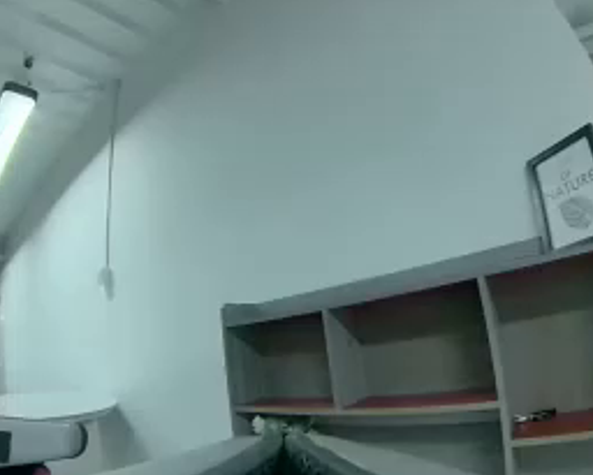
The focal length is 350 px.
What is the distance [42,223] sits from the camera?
2.580m

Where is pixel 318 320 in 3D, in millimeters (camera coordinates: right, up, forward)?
(55, -207, 847)

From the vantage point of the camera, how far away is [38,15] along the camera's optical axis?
1.459 meters

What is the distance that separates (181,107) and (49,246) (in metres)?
1.766

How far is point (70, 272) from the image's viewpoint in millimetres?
1970

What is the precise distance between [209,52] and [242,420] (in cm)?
143.5

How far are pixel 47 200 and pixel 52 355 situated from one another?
4.418 ft

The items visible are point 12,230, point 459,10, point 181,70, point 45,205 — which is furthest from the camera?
point 12,230

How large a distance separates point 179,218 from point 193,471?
1.304m

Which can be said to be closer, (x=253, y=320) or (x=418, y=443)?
(x=418, y=443)

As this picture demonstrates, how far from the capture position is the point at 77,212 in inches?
80.96

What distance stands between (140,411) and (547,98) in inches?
66.02

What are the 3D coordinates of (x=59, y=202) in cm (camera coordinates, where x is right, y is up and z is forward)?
(-180.0, 28.9, 235.9)

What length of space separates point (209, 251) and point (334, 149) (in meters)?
0.537

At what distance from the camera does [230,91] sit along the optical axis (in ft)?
4.148

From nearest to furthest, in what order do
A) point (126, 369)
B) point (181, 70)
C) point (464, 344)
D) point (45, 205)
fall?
point (464, 344) < point (126, 369) < point (181, 70) < point (45, 205)

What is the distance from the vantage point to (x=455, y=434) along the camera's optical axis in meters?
0.604

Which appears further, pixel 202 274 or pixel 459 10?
pixel 202 274

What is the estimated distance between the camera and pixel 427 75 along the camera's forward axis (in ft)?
2.611

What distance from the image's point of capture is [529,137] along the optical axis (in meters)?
0.633

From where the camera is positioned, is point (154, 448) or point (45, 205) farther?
point (45, 205)

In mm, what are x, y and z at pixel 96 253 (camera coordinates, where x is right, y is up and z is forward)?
(-1093, -76, 1751)

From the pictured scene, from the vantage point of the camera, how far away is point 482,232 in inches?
25.96
